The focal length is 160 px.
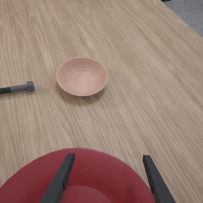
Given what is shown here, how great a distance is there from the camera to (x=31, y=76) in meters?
0.279

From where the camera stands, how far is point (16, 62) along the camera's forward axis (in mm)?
293

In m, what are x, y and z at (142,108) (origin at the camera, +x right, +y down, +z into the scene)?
(0.070, 0.012, 0.262)

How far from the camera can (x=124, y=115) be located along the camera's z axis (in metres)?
0.252

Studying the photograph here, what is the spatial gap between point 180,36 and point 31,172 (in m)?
0.426

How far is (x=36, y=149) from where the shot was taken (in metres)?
0.214

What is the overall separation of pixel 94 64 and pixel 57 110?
0.347 ft

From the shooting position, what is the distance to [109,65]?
31.0 cm

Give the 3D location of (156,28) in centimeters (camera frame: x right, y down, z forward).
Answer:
(14.0, -18.7, 39.5)

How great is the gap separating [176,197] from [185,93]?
176mm

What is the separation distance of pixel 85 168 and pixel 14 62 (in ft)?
0.760

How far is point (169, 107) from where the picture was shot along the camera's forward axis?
0.268 meters

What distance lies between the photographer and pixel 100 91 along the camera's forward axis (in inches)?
10.79

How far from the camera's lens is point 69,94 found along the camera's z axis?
265 millimetres

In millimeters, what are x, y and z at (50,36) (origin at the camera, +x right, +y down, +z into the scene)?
(-110, -142, 342)

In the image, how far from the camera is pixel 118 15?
0.411m

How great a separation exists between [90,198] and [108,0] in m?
0.484
